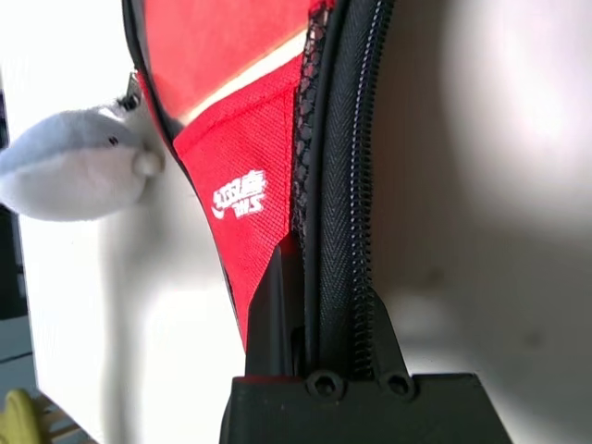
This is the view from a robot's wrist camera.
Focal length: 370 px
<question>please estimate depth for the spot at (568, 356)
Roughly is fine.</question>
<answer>Maybe 0.10m.</answer>
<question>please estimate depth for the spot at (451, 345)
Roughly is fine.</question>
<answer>Maybe 0.12m.</answer>
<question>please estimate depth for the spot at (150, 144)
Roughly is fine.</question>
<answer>Maybe 0.24m.</answer>
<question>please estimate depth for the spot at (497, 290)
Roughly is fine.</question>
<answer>Maybe 0.11m.</answer>
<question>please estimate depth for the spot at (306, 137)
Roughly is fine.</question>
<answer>Maybe 0.10m.</answer>
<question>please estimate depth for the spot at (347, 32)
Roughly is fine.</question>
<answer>Maybe 0.09m.</answer>
